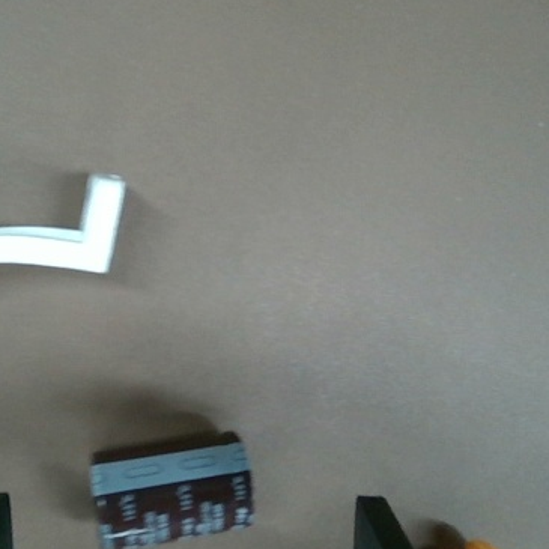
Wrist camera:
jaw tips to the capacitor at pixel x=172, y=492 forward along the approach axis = 0.8 centimetres
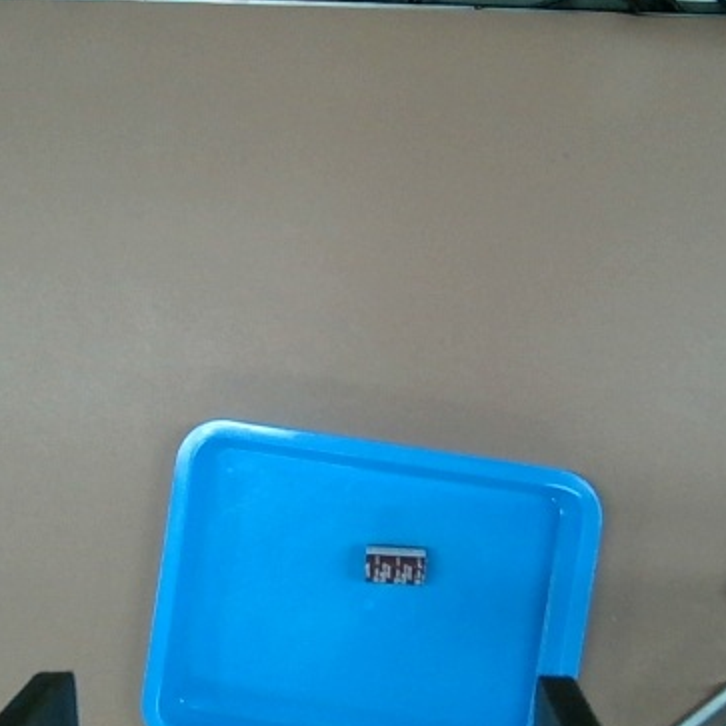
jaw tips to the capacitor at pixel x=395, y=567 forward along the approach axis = 43.7 centimetres
